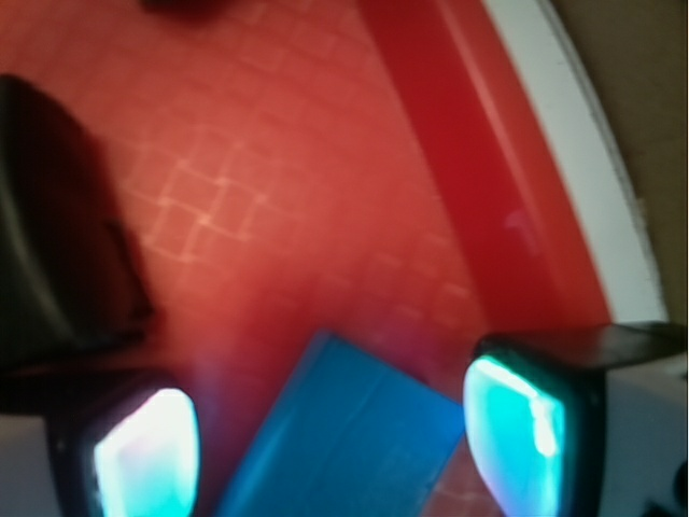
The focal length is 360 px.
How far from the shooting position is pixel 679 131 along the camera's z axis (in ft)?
0.292
